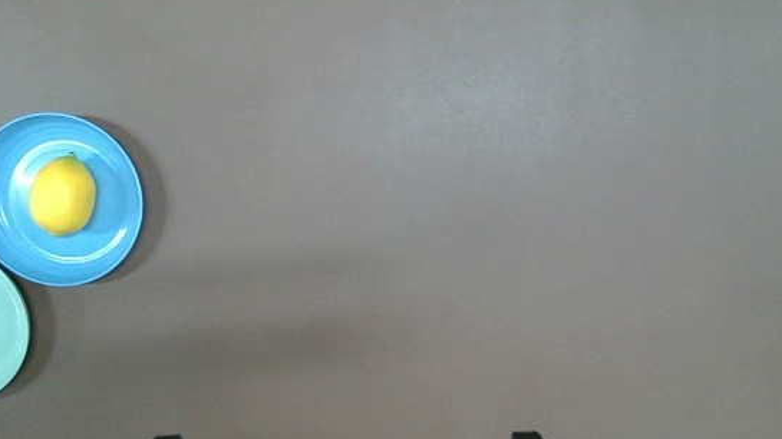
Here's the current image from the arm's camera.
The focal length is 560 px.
Prompt: To photograph it on a seamless paper sweep, which of the lemon or the blue plate located at (27, 142) would need the shorter sheet?
Response: the lemon

Prompt: Should the operator aim the camera further right or left to push the blue plate located at (27, 142) out of the frame sooner?
Response: right

Prompt: To hide the lemon, which half of the photo should you cover, the left or right?
Response: left

Prompt: If a curtain were drawn across the photo starting from the right edge, would the blue plate located at (27, 142) be hidden before the centre is?
Response: no

